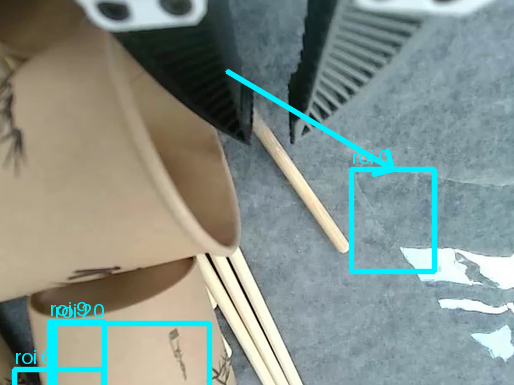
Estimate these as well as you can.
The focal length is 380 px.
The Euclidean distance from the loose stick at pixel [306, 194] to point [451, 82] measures 69 mm.
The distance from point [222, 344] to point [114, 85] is 99 mm.
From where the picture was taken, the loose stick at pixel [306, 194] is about 155 mm away.
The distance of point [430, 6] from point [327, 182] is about 91 mm.
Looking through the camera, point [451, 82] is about 147 mm away.
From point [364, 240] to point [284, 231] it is 34 mm.
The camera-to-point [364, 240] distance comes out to 163 mm.
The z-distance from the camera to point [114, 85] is 72 mm.
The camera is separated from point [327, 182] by 155 mm.
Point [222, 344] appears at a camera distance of 136 mm.
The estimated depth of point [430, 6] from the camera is 70 mm.
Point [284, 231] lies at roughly 160 mm from the camera.
